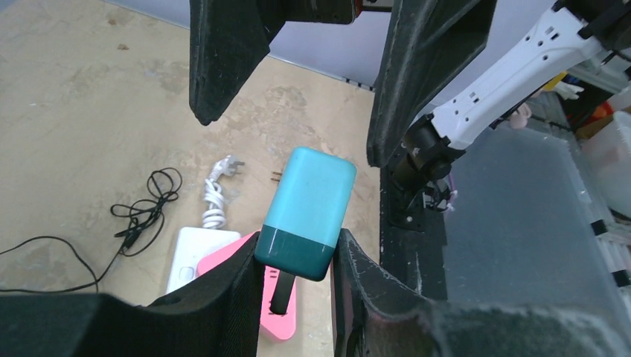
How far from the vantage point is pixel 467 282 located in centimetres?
52.6

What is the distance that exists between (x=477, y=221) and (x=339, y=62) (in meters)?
0.457

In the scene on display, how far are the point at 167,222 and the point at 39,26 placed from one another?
439 mm

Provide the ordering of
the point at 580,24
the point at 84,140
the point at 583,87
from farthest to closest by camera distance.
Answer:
the point at 583,87 > the point at 84,140 > the point at 580,24

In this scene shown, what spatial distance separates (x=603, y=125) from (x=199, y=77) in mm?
1410

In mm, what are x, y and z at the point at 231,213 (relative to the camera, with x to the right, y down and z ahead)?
(-132, 48, 471)

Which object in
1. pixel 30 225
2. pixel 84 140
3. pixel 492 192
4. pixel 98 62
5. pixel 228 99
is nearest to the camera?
pixel 228 99

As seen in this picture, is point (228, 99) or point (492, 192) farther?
point (492, 192)

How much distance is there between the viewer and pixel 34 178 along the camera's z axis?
41.3 cm

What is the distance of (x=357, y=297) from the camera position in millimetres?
79

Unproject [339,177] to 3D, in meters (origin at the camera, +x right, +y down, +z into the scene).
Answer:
(0.007, -0.001, 0.114)

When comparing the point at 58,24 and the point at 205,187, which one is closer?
the point at 205,187

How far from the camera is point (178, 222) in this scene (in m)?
0.441

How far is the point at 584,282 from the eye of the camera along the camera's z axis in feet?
1.998

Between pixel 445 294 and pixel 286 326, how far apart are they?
0.902ft

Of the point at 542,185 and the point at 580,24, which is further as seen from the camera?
the point at 542,185

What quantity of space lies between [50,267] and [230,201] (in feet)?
0.731

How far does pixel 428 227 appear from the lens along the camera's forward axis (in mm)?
565

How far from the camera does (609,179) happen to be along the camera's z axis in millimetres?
944

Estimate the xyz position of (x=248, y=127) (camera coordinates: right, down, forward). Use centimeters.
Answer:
(-12.8, -9.5, 56.7)

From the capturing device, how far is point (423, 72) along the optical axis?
119 millimetres

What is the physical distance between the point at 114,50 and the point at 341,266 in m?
0.648

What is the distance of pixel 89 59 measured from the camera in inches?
21.27
